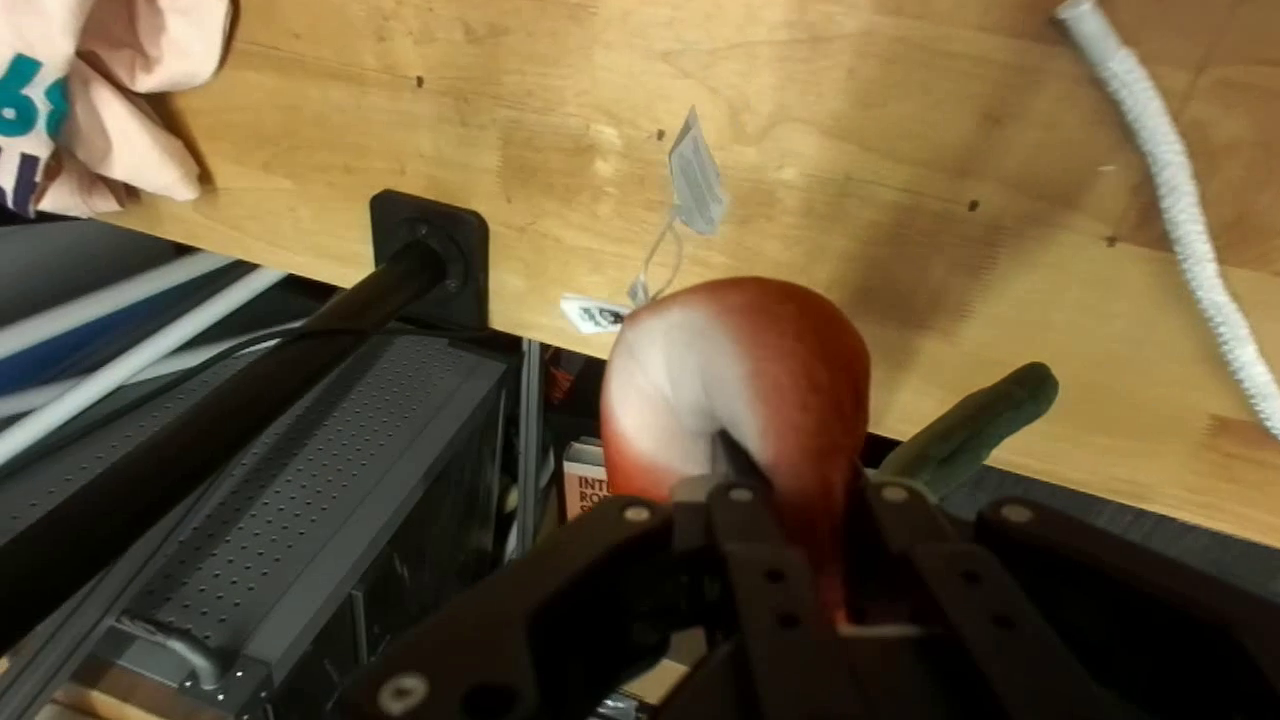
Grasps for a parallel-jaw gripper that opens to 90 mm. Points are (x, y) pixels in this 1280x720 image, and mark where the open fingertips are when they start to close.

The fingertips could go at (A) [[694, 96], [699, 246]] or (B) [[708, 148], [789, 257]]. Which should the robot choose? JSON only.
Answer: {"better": "A", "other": "slips"}

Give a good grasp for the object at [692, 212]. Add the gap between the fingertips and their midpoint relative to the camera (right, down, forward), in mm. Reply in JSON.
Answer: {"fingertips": [[649, 132], [728, 243]], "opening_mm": 72, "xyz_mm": [25, -93, 391]}

